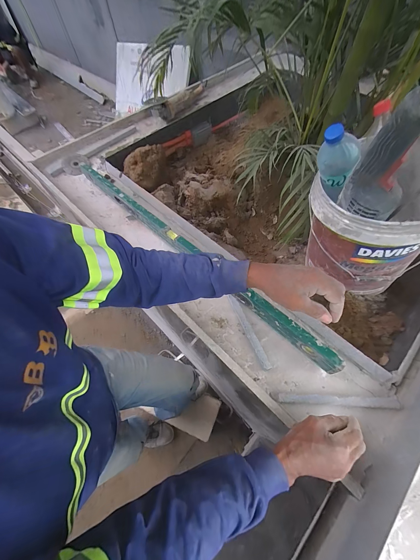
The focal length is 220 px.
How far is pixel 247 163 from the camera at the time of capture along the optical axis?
0.73 metres

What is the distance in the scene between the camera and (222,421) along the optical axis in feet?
4.04

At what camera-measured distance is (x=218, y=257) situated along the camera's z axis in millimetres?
369

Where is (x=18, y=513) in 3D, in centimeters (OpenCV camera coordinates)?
(-17.1, 20.8, 20.0)

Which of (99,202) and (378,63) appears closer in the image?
(378,63)

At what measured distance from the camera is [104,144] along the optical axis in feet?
3.08

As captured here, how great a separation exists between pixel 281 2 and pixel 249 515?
1061 mm

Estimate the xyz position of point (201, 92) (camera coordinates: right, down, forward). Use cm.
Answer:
(-4.2, -96.5, 115.3)

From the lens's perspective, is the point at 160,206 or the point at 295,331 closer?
the point at 295,331

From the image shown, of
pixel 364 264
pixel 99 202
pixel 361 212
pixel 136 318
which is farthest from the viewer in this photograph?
pixel 136 318

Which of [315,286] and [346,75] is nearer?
[315,286]

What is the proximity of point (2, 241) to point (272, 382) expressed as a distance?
50.9 cm

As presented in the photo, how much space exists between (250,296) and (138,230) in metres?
0.43

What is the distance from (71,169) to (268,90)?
0.89 m

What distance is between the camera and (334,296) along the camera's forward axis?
324 millimetres

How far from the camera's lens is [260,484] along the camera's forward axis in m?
0.33

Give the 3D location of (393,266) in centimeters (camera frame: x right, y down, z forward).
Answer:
(41.7, -3.1, 51.1)

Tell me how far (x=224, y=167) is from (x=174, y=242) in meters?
0.55

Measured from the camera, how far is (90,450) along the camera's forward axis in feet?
1.25

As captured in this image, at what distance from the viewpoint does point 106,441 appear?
19.30 inches

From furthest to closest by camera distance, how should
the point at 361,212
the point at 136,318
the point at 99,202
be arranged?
1. the point at 136,318
2. the point at 99,202
3. the point at 361,212

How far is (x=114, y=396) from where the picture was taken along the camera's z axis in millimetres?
585

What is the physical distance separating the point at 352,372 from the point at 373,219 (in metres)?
0.32
